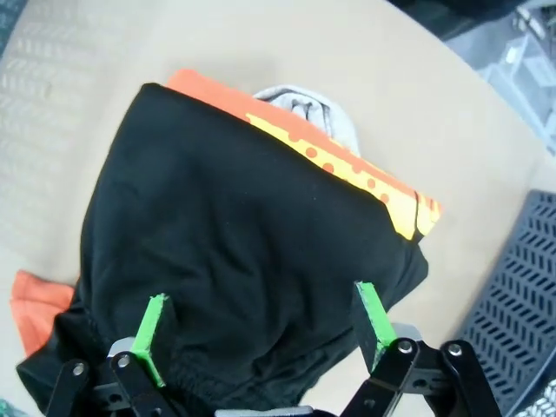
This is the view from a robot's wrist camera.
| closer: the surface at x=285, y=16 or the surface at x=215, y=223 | surface at x=215, y=223 |
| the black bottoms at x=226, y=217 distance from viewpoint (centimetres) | 13.6 |
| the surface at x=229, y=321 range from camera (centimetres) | 14.7 |
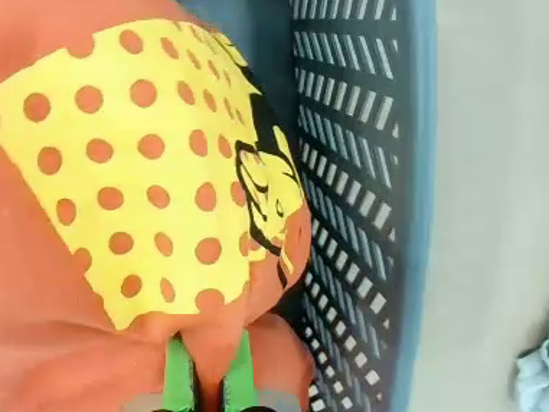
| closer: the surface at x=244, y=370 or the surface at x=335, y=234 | surface at x=244, y=370 |
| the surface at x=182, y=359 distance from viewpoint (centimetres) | 12.2 |
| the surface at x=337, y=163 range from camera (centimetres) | 20.7 |
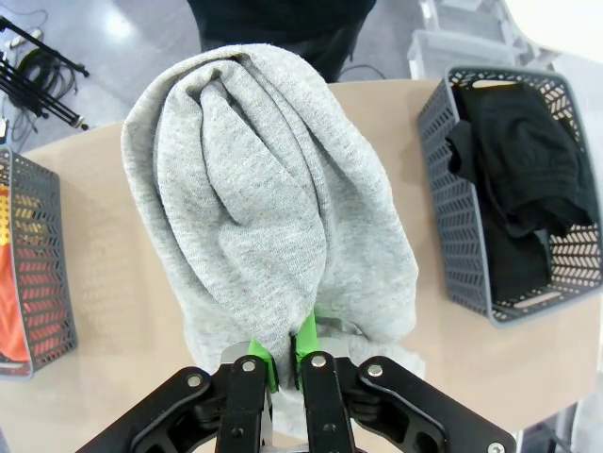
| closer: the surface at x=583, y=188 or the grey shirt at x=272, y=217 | grey shirt at x=272, y=217 |
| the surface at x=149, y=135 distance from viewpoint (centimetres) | 11.2 |
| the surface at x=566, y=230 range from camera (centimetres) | 33.4 |
